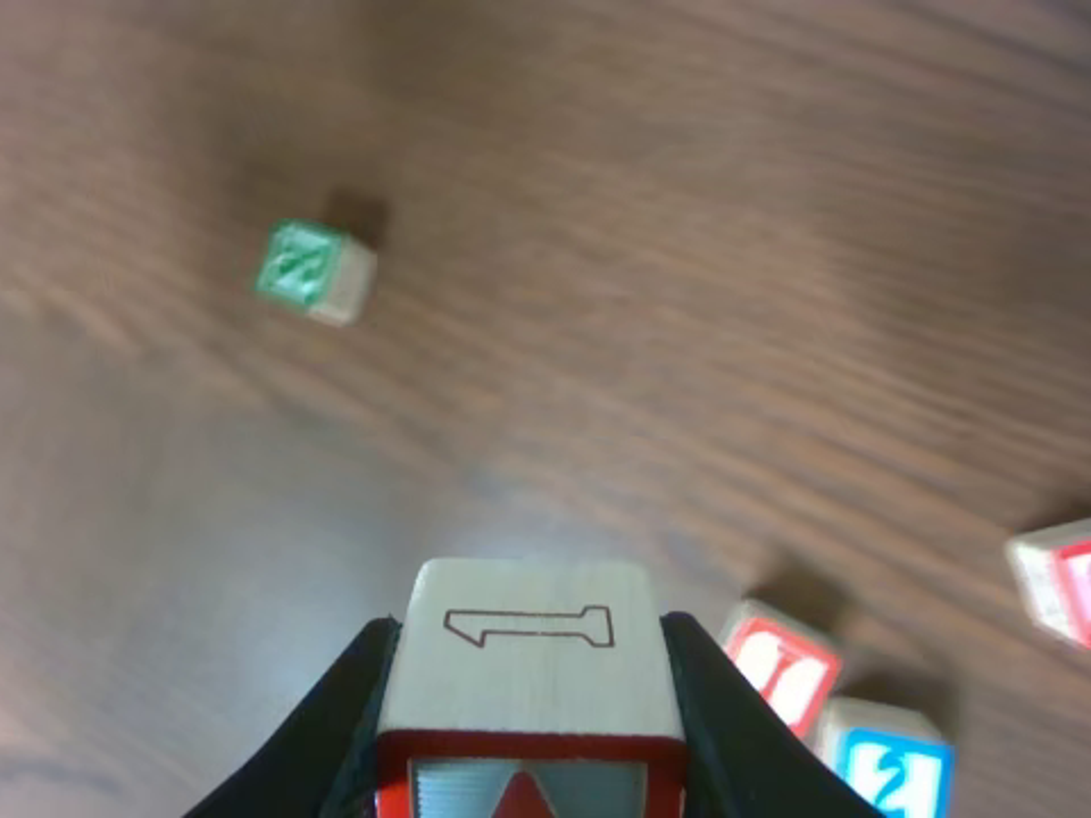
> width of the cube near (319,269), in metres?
Around 0.040 metres
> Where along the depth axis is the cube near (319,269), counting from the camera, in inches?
Around 11.0 inches
